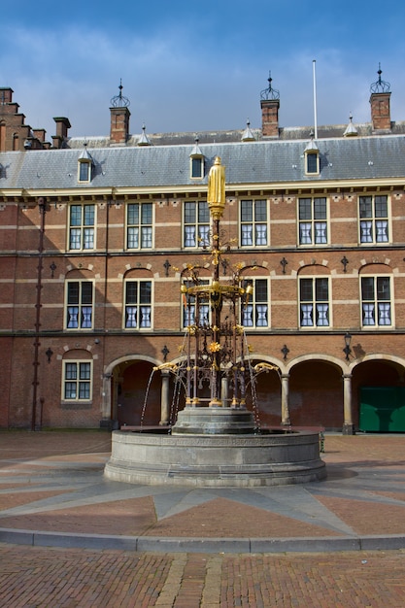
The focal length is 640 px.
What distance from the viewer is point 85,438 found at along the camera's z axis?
27.8 meters

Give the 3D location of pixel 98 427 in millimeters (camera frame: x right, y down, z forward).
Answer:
(-5187, 6180, 31859)

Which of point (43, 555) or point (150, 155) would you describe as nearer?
point (43, 555)

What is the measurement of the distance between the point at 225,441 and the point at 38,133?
1436 inches

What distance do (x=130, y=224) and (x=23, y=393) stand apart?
34.0 ft

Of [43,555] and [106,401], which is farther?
[106,401]

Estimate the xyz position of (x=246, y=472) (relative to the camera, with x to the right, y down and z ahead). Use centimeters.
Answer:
(87, 336, 1272)

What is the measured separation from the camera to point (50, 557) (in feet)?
25.8

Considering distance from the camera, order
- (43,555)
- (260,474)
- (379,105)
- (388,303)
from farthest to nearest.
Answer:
1. (379,105)
2. (388,303)
3. (260,474)
4. (43,555)

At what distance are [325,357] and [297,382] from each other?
3.02 meters

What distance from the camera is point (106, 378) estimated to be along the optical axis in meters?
32.4

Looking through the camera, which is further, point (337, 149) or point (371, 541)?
point (337, 149)

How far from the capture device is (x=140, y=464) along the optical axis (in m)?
13.4

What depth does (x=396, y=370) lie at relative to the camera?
1308 inches

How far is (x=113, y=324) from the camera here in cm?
3291

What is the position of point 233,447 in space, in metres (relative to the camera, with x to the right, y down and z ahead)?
(0.62, 2.87, 12.80)

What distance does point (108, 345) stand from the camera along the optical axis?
32781mm

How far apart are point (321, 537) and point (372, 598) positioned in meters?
1.93

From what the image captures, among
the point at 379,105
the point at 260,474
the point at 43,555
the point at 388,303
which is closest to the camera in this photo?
the point at 43,555

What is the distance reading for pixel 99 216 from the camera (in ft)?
111

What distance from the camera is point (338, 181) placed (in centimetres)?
3216

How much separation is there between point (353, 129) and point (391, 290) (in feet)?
42.6

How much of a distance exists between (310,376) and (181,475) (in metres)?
21.7
